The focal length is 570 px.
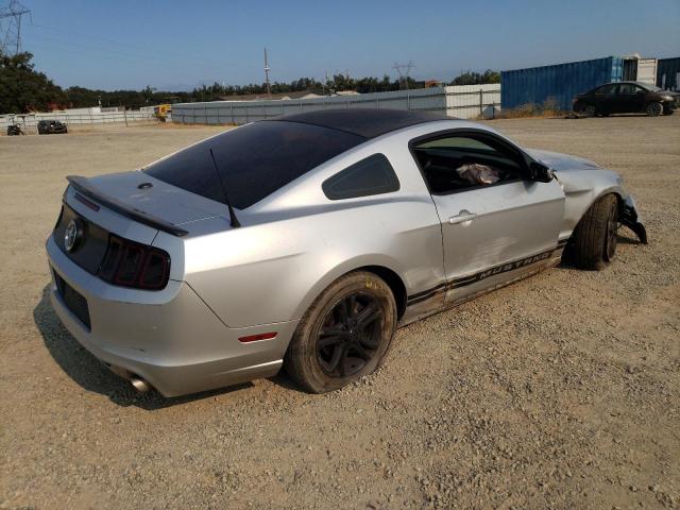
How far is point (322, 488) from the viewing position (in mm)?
2486

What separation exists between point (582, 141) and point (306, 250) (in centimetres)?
1389

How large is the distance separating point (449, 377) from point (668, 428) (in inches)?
44.3

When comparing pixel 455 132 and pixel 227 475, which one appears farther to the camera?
pixel 455 132

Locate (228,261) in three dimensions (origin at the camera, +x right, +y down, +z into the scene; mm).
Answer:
(-507, 32, 2605)

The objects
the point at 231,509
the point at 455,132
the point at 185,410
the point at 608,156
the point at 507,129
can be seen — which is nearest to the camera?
the point at 231,509

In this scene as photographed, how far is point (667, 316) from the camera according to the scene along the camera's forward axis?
4086mm

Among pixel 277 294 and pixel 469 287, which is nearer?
pixel 277 294

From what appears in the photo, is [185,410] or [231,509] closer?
[231,509]

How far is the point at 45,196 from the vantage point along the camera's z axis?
962 cm

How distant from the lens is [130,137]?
2670 cm

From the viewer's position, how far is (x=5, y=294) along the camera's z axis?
4.68 metres

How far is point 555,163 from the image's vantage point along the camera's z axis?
4.84 metres

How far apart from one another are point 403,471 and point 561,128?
1902 cm

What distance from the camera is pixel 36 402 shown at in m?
3.12

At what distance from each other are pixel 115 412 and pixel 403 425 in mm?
1516

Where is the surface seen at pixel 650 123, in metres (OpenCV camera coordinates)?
(10.13, -4.28, 18.59)

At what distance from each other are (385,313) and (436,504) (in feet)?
3.82

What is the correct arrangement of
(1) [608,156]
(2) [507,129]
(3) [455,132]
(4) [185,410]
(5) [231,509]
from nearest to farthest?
(5) [231,509] → (4) [185,410] → (3) [455,132] → (1) [608,156] → (2) [507,129]

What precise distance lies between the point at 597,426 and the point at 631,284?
224 cm

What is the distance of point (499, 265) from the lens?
3.98 meters

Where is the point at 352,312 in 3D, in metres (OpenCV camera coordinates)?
(0.07, 0.32, 3.15)

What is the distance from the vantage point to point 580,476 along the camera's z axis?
2.52 m
